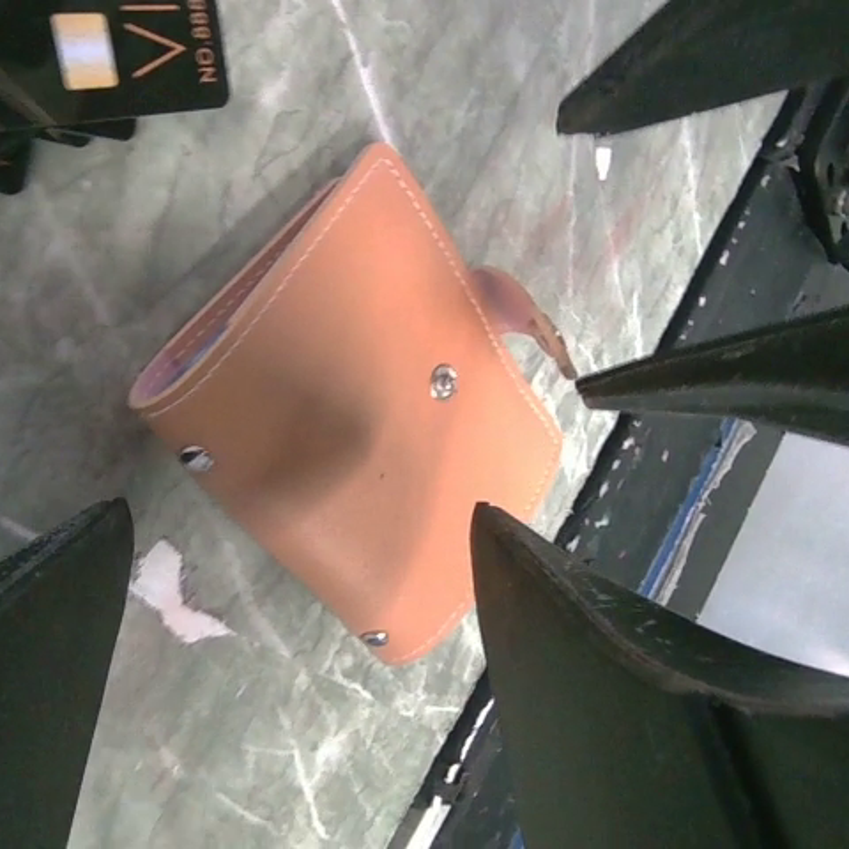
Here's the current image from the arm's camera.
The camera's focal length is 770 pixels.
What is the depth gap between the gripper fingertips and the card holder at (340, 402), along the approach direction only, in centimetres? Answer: 2.6
